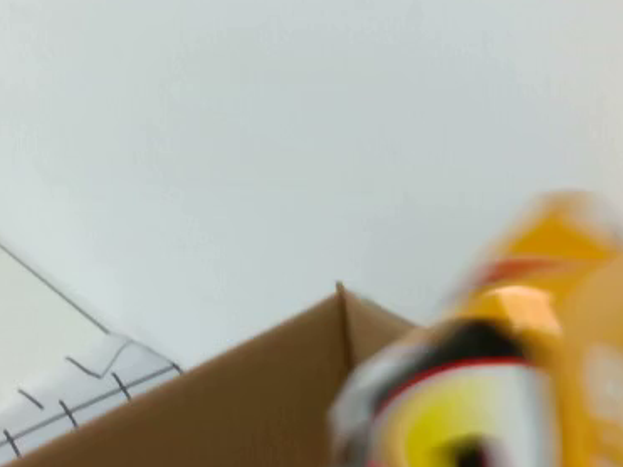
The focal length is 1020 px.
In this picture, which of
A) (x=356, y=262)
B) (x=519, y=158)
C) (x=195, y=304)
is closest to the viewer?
(x=519, y=158)

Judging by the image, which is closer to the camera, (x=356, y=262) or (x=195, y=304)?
(x=356, y=262)

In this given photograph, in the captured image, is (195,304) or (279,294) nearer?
(279,294)

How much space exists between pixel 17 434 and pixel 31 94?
224 mm

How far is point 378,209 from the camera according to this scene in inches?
16.70

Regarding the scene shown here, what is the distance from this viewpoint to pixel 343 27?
39.0cm

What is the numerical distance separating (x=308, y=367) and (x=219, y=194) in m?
0.138

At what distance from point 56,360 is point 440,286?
387 mm

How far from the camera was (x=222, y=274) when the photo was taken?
0.562 m

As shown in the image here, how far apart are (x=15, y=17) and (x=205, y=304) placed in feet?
0.715

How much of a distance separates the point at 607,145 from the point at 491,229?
65 millimetres

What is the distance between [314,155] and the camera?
443 mm

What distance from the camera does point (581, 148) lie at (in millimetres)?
327

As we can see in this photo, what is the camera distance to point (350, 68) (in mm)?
398

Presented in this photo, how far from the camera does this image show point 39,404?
0.630 m

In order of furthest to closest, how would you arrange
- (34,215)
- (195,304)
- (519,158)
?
1. (34,215)
2. (195,304)
3. (519,158)

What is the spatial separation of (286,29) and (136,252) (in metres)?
0.264

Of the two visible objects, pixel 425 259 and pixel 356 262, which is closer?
pixel 425 259

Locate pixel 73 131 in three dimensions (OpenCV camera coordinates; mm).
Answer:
(-151, -65, 640)

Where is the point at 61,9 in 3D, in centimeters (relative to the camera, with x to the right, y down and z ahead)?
(-14.2, -12.8, 57.6)

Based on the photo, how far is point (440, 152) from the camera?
0.379m

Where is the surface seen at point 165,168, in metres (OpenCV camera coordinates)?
(-0.081, -0.036, 0.561)

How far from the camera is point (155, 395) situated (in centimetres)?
39.0
